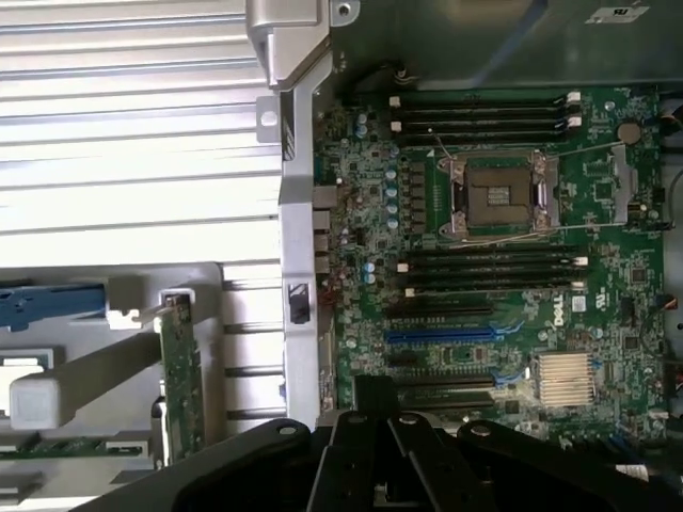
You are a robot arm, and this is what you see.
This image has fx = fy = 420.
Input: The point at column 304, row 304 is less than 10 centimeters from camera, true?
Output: No
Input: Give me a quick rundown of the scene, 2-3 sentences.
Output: A green Dell motherboard sits in a metal chassis on the right, with a CPU socket, black memory slots, a blue expansion slot and a finned heatsink. On the left is a ridged metal surface with a grey fixture holding an upright green circuit board and a blue part. The black gripper comes in from the bottom edge.
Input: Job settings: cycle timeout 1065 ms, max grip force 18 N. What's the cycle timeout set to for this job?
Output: The cycle timeout is 1065 ms.
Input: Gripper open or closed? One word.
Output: Closed
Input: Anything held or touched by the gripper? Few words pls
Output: Nothing that I can see
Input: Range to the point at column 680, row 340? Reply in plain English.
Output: I'd estimate 37.0 centimeters.
